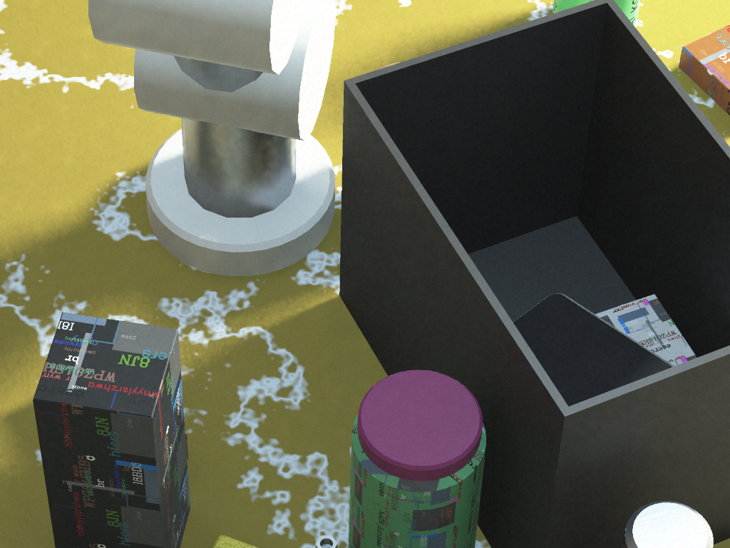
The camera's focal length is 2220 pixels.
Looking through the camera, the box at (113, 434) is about 132 cm away.
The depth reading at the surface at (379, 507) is 137 cm.
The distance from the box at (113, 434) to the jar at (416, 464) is 18 cm.
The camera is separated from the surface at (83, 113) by 173 cm.
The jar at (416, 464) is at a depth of 134 cm.
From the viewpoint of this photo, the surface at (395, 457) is 134 cm away.
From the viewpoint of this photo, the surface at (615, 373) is 144 cm away.
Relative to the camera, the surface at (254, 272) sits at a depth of 162 cm.
